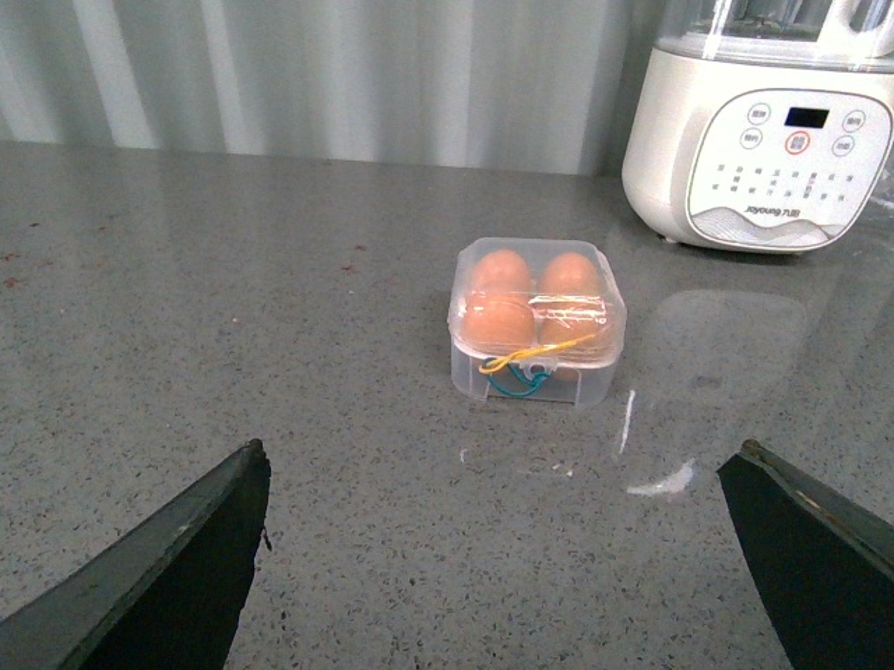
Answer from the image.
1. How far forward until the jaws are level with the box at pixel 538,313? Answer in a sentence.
The axial distance from the jaws to the box at pixel 538,313 is 19.8 centimetres.
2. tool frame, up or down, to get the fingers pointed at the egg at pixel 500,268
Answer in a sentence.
For pointing at the egg at pixel 500,268, the required vertical shift in the gripper's frame is down.
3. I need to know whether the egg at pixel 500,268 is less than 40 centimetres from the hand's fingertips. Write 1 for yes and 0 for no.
1
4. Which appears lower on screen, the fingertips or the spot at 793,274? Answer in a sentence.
In the 2D image, the fingertips appear lower than the spot at 793,274.
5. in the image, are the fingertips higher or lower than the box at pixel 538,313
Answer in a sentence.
In the image, the fingertips appear lower than the box at pixel 538,313.
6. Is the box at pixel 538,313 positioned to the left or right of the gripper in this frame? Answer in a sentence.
To reach the box at pixel 538,313, the hand has to go right.
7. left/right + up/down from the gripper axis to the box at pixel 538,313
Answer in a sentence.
The sideways and vertical offset from the gripper's axis to the box at pixel 538,313 is 4.3 centimetres to the right and 7.1 centimetres down.
